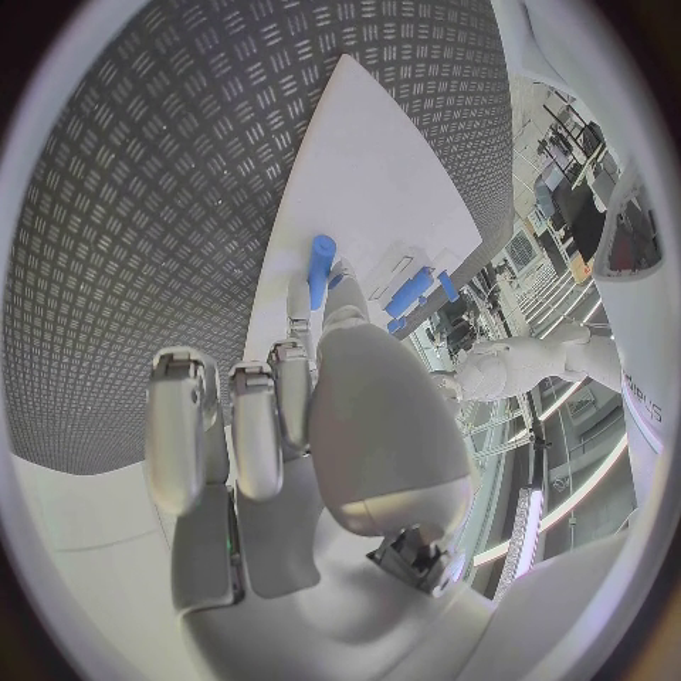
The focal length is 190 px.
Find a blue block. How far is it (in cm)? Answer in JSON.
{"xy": [410, 291], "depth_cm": 19.5}
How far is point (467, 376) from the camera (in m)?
0.355
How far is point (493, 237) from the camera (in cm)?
31.6
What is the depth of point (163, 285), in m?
0.077
